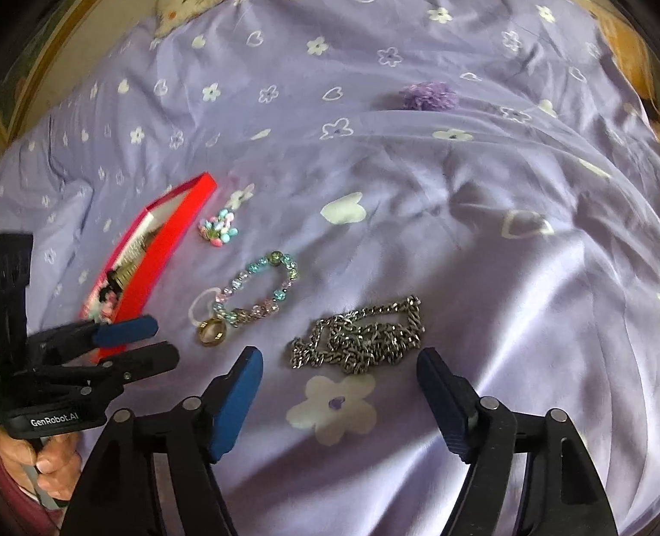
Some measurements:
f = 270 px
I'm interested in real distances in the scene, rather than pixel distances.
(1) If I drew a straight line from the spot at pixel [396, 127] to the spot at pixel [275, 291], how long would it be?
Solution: About 22.4 centimetres.
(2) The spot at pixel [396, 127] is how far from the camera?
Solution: About 26.2 centimetres.
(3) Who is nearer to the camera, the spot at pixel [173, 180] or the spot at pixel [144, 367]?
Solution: The spot at pixel [144, 367].
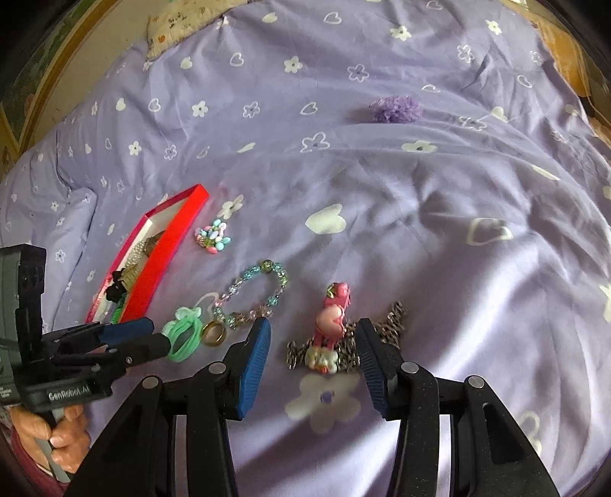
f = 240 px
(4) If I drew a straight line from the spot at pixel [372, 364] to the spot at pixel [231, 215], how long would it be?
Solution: About 24.8 centimetres.
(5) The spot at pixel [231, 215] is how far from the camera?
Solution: About 27.7 centimetres.
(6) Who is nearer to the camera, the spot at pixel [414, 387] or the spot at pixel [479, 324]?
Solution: The spot at pixel [414, 387].
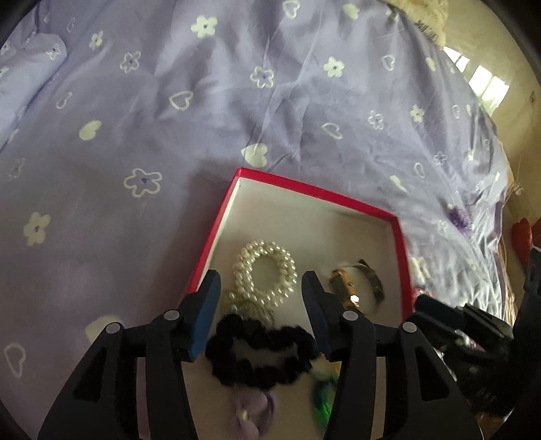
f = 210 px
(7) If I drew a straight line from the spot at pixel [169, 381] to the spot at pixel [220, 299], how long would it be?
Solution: About 12.0 centimetres.
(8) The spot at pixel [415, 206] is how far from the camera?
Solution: About 28.2 centimetres.
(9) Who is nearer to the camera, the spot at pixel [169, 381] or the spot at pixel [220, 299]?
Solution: The spot at pixel [169, 381].
